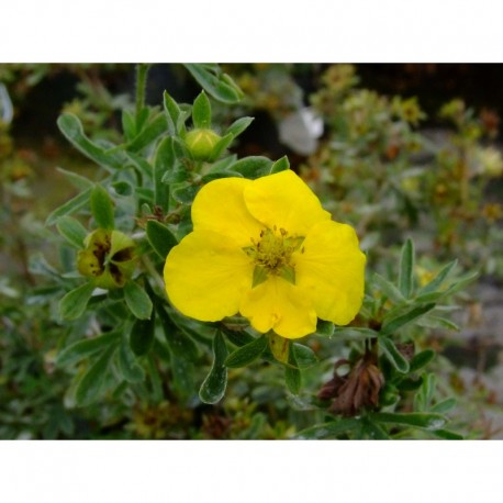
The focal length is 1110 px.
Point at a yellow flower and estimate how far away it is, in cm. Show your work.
Location: (265, 258)
Endpoints: (179, 243), (361, 276)
Span in pixels = sqrt((361 - 179)**2 + (276 - 243)**2) = 185 px
Real span ~ 3.0 cm
Depth = focal length * real span / span in pixels = 1110 * 3.0 / 185 = 18.0 cm
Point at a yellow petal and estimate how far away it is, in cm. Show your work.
Location: (332, 271)
Endpoints: (324, 222), (339, 324)
Span in pixels = sqrt((339 - 324)**2 + (324 - 222)**2) = 103 px
Real span ~ 1.7 cm
Depth = focal length * real span / span in pixels = 1110 * 1.7 / 103 = 18.3 cm
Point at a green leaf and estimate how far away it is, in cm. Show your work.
Location: (411, 420)
Endpoints: (369, 416), (446, 422)
Span in pixels = sqrt((446 - 369)**2 + (422 - 416)**2) = 77 px
Real span ~ 1.4 cm
Depth = focal length * real span / span in pixels = 1110 * 1.4 / 77 = 20.2 cm
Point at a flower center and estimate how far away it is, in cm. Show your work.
Location: (274, 255)
Endpoints: (255, 286), (286, 231)
Span in pixels = sqrt((286 - 255)**2 + (286 - 231)**2) = 63 px
Real span ~ 1.0 cm
Depth = focal length * real span / span in pixels = 1110 * 1.0 / 63 = 17.6 cm
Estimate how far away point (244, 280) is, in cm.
18.4
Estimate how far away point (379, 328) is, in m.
0.204
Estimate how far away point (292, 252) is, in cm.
18.4
